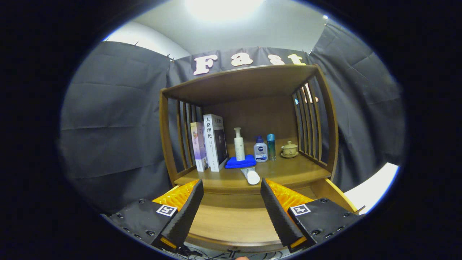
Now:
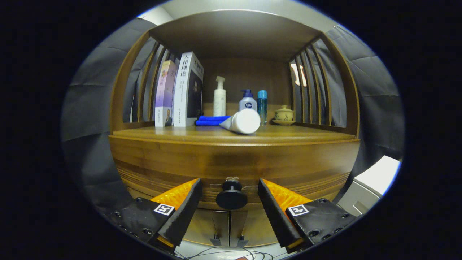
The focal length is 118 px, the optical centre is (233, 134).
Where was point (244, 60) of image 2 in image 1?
[252, 99]
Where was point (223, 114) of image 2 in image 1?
[243, 157]
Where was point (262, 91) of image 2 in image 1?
[270, 135]
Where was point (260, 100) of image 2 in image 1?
[270, 142]
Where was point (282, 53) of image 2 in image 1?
[285, 88]
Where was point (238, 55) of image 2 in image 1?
[245, 96]
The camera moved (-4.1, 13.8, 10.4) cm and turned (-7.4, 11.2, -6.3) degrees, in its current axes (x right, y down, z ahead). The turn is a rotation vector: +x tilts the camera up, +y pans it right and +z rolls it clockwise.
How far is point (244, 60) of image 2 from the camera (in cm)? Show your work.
Match in image 1: (252, 99)
Lens distortion: too large to triangulate
Estimated depth ≈ 47.9 cm
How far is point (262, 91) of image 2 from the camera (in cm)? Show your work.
Match in image 1: (270, 135)
Lens distortion: too large to triangulate
Estimated depth ≈ 42.7 cm
